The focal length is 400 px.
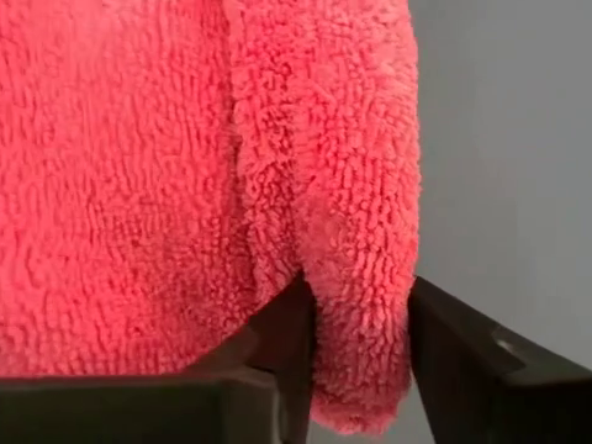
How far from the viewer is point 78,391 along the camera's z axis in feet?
0.120

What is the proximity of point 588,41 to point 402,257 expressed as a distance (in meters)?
0.177

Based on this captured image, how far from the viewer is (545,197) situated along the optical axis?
167mm

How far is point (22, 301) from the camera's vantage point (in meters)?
0.100

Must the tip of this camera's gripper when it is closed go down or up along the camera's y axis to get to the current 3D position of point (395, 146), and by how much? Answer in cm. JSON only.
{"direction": "up", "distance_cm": 3.7}

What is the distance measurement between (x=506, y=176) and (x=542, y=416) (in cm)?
13.2

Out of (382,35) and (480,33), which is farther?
(480,33)

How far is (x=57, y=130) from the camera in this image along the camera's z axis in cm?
10.4

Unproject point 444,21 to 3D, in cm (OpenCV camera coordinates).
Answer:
(5.6, -7.6, 14.6)

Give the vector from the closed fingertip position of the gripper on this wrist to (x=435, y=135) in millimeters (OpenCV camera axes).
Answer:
(34, -52, 36)

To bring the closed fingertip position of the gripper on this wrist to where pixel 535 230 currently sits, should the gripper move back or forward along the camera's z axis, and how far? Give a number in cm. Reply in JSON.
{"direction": "forward", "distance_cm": 5.6}

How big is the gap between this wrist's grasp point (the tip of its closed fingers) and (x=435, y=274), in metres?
0.049

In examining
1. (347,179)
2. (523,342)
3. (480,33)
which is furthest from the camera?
(480,33)

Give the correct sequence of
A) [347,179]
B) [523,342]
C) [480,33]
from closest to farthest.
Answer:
1. [523,342]
2. [347,179]
3. [480,33]

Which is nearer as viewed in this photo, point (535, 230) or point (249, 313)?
point (249, 313)

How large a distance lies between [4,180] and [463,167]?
14.3 cm

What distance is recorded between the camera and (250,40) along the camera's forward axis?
0.101 m

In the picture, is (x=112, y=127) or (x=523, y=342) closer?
(x=523, y=342)

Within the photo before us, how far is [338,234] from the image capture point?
3.43 inches

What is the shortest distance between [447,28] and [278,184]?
99 millimetres

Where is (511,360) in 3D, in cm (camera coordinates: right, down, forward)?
(3.3, 2.1, 5.9)

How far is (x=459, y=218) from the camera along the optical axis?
14.8cm

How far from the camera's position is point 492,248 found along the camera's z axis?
0.154 meters

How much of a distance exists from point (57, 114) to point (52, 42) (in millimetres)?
18

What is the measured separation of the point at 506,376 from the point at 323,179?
0.172 feet

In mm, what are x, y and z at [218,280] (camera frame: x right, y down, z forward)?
(-21, 16, 110)

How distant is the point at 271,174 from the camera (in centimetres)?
10.2
